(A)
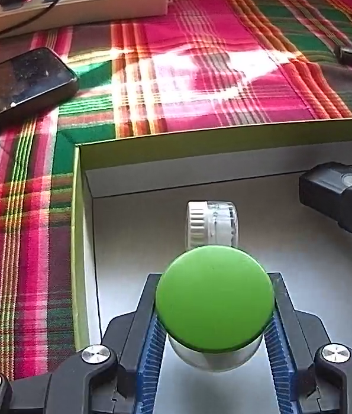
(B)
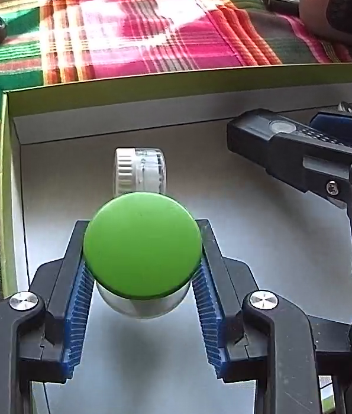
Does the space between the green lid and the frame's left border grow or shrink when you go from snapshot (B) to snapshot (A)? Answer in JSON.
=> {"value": "grow"}
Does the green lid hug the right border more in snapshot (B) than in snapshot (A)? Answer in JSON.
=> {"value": "no"}
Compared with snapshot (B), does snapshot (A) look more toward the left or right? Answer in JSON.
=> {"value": "left"}
